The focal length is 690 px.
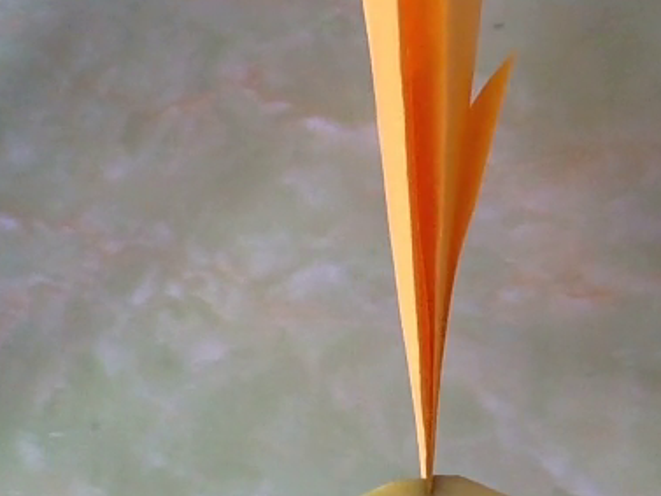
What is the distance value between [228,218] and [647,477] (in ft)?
0.542

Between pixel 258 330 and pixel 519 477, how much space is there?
101 mm

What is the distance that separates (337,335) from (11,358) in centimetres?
14.8

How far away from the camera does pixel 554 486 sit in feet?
0.624

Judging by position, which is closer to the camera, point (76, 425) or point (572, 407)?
point (572, 407)

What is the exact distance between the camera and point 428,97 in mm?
85

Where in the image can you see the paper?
[421, 86]

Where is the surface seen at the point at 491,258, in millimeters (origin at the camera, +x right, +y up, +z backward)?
(51, -3, -210)

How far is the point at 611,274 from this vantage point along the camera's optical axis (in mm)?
192

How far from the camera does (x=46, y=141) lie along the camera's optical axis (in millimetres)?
308

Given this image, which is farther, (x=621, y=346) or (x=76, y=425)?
(x=76, y=425)

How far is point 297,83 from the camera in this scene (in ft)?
0.834

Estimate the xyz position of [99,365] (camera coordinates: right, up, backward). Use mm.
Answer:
(-88, -45, -274)

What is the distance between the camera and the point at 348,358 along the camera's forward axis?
22.7 cm

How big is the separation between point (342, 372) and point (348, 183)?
64mm

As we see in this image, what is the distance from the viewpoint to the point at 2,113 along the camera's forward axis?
324 millimetres

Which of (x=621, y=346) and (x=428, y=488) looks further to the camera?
(x=621, y=346)

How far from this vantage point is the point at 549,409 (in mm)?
194
